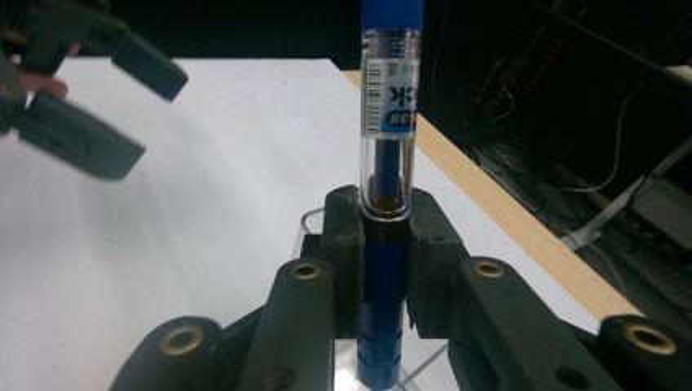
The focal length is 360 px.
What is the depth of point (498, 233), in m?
0.368
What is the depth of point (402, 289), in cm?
9.2
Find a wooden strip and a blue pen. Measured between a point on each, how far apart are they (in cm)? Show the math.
Wooden strip: at (580, 281), depth ≈ 38.1 cm
Blue pen: at (392, 17), depth ≈ 7.1 cm
Offset in the image plane ≈ 27.6 cm
Depth offset = 38.1 - 7.1 = 31.0 cm
Distance = √(offset in the image plane² + depth offset²) = √(27.6² + 31.0²) = 41.5 cm
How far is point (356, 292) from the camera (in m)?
0.078
